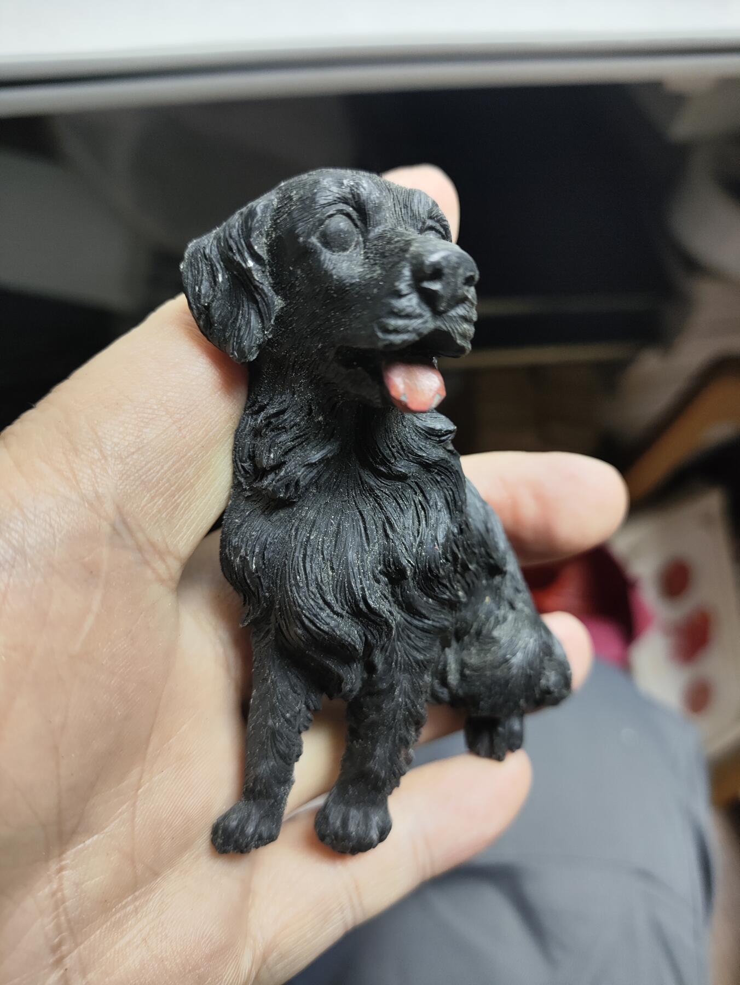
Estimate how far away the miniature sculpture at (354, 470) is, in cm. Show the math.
Edges: (333, 168), (372, 850)
Real size ~ 11.1 cm
Apparent size = sqrt((372 - 333)**2 + (850 - 168)**2) = 683 px
Focal length ~ 710 px
Distance from the camera = focal length * real size / apparent size = 710 * 11.1 / 683 = 11.5 cm
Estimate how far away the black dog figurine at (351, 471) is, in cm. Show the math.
Edges: (325, 168), (368, 850)
Real size ~ 11.1 cm
Apparent size = sqrt((368 - 325)**2 + (850 - 168)**2) = 683 px
Distance from the camera = focal length * real size / apparent size = 710 * 11.1 / 683 = 11.5 cm
